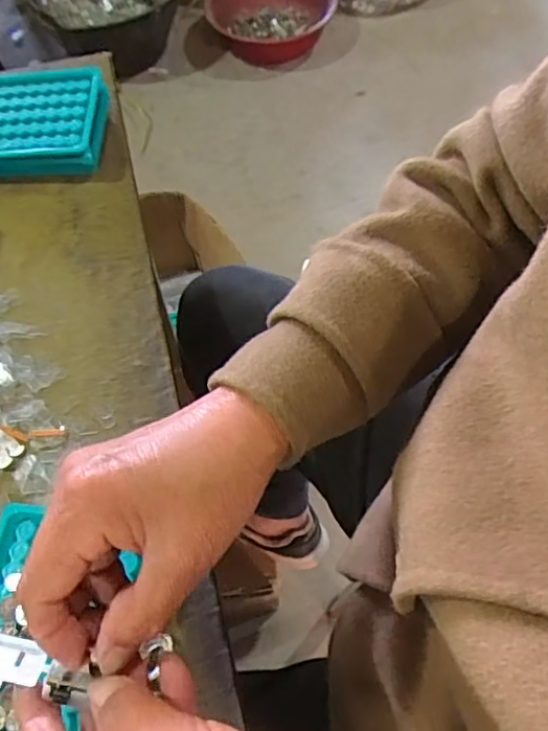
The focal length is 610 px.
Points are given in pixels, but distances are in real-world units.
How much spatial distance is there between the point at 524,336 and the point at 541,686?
0.115 m

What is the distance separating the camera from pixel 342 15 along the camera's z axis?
5.703 feet

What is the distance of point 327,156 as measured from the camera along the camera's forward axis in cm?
160.2

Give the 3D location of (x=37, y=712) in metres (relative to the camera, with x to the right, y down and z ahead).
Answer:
(-0.093, 0.136, 0.232)

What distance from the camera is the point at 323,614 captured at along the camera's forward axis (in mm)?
952

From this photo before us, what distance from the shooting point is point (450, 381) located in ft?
0.877

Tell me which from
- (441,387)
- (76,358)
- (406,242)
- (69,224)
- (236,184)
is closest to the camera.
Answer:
(441,387)

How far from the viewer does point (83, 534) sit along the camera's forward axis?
22.4 cm

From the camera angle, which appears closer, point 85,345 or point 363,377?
point 363,377

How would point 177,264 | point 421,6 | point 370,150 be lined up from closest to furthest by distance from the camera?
point 177,264 → point 370,150 → point 421,6

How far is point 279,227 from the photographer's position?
1430 mm

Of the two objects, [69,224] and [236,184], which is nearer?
[69,224]

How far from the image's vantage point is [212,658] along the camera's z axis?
304mm

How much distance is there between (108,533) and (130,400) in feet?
0.538

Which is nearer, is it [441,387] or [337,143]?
[441,387]

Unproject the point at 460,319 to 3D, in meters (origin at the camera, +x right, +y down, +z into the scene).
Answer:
(0.094, -0.023, 0.306)

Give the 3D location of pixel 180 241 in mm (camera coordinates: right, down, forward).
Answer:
(-170, -225, 1099)

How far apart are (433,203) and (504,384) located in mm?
107

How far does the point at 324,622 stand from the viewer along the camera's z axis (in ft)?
3.106

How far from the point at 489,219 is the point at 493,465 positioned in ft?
0.449

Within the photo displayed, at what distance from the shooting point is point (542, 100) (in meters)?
0.277

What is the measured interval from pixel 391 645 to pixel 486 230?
23.4 cm

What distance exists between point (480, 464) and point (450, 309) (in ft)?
0.314
